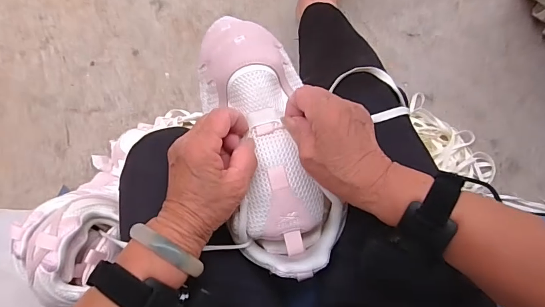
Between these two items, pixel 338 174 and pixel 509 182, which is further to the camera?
pixel 509 182

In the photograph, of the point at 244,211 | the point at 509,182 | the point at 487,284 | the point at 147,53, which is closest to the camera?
the point at 487,284

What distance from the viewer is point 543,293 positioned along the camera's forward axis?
0.794ft

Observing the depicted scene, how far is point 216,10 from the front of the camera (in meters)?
0.796

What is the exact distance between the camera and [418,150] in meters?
0.410

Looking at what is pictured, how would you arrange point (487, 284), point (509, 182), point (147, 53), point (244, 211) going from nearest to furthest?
point (487, 284)
point (244, 211)
point (509, 182)
point (147, 53)

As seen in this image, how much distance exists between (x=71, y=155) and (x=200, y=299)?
61.0 cm

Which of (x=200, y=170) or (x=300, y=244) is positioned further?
(x=300, y=244)

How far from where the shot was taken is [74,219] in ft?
1.445

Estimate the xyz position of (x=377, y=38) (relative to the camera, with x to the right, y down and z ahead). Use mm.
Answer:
(213, -234, 769)

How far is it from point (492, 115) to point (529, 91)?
86mm

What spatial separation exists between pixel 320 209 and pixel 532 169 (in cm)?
58.9

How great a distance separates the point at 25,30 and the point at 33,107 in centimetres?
17.4

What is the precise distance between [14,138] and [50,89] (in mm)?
131

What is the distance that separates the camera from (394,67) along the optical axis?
0.763 metres

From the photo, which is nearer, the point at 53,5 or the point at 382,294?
the point at 382,294

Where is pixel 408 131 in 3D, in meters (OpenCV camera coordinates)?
(0.150, -0.024, 0.416)

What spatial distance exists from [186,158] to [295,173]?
102mm

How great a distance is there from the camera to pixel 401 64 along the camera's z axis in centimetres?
76.1

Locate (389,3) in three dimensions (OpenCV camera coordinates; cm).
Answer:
(24.2, -31.0, 77.9)

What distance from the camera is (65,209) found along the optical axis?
468 millimetres

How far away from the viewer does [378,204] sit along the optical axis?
29.3cm

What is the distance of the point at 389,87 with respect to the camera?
16.28 inches
